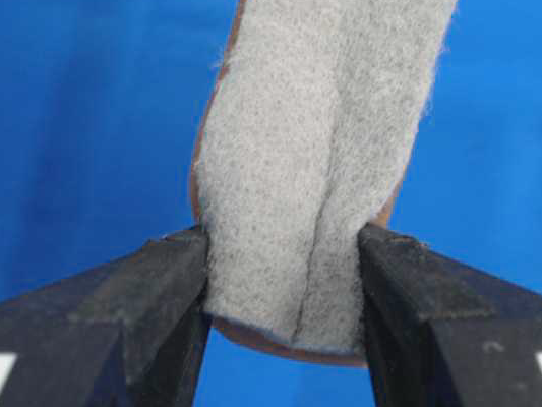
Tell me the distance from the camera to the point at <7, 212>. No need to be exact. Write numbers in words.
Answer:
eleven inches
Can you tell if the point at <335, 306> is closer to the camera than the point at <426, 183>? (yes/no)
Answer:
yes
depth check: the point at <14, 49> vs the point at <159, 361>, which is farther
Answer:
the point at <14, 49>
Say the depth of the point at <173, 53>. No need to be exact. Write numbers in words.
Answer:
eleven inches
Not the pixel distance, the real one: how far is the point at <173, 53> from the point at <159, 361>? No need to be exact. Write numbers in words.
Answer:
eight inches
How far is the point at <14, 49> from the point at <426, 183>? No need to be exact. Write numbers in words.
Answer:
eight inches
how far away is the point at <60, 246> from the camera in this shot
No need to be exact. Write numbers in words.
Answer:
eleven inches
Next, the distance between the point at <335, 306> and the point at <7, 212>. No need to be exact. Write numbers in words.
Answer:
seven inches
